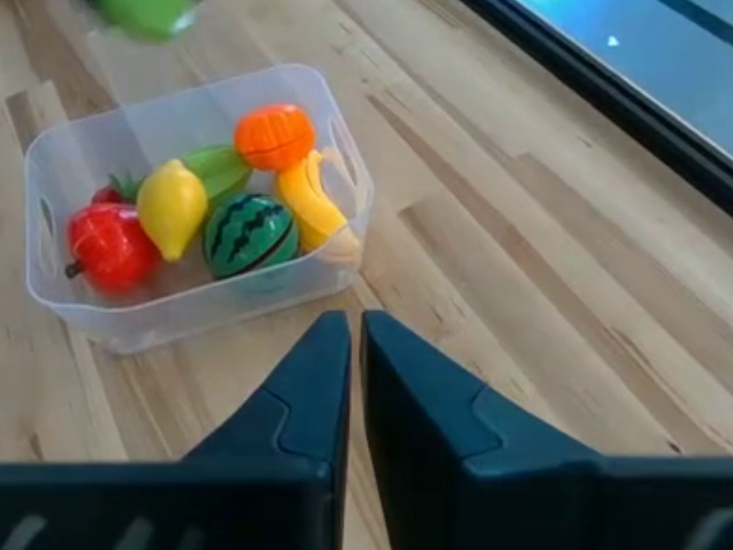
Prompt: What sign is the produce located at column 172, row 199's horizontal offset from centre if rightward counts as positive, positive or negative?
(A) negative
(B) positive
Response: A

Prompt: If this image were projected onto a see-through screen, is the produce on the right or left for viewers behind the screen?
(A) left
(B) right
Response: B

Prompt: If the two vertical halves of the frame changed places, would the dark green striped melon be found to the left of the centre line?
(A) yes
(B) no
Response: B

